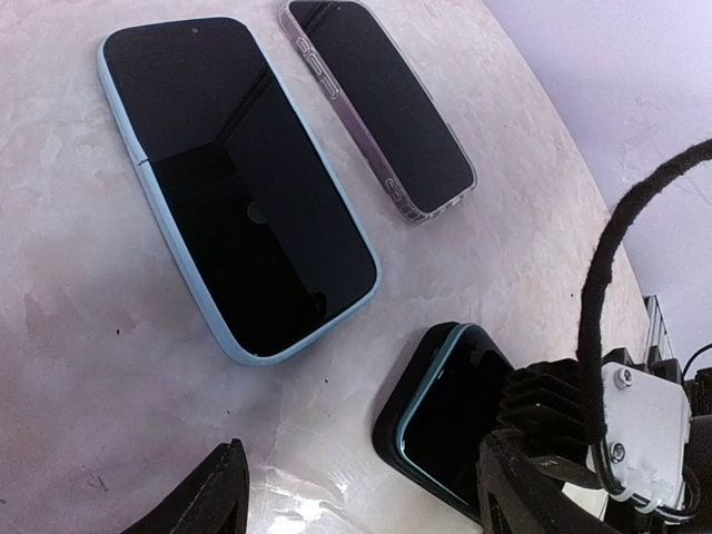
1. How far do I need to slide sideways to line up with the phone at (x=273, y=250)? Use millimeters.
Around 32 millimeters to the left.
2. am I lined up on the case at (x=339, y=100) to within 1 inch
No.
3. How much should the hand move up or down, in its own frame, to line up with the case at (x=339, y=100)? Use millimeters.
Move the gripper 81 millimeters up.
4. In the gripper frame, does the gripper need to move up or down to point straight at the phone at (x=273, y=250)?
Move up.
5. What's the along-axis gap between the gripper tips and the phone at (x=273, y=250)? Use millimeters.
67 millimeters ahead.
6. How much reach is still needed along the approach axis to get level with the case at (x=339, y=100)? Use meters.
0.147 meters from the fingertips.
